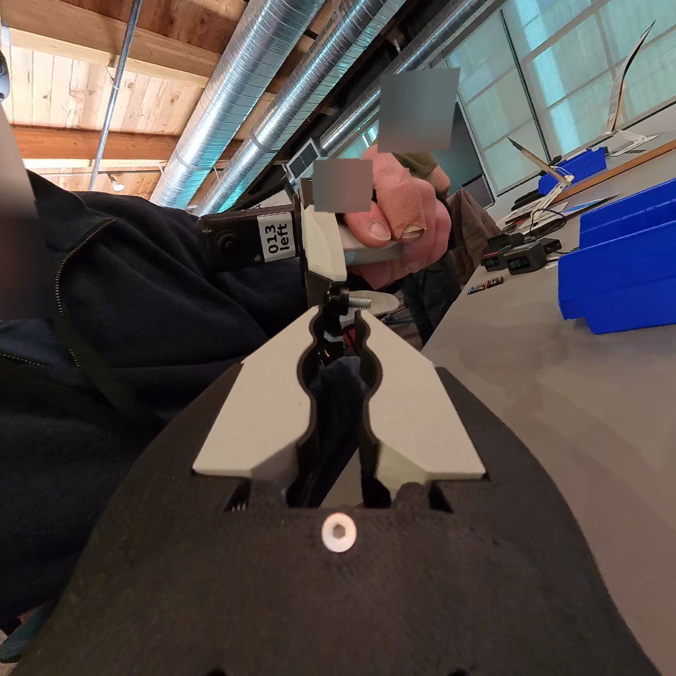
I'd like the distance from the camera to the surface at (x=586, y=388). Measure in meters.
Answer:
0.259 m.
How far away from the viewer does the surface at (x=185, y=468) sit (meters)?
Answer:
0.064 m.
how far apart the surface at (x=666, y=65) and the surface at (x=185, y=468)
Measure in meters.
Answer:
5.593 m.
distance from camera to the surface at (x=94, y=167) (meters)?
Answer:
2.915 m.
